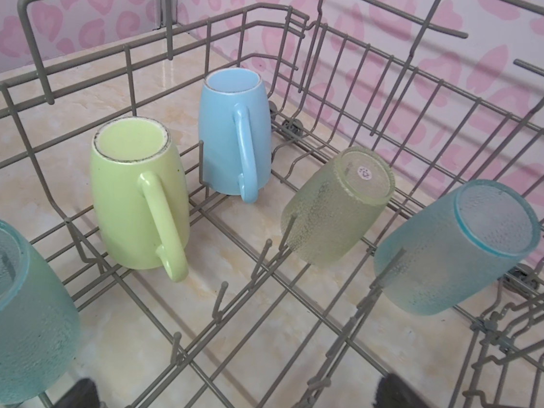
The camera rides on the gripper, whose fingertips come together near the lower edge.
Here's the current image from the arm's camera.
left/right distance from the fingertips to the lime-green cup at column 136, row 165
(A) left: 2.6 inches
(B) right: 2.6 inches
(A)
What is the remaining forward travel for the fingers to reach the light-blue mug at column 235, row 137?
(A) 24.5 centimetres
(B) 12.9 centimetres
(A)
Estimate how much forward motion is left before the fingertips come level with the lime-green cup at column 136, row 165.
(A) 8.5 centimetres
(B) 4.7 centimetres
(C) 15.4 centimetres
(C)
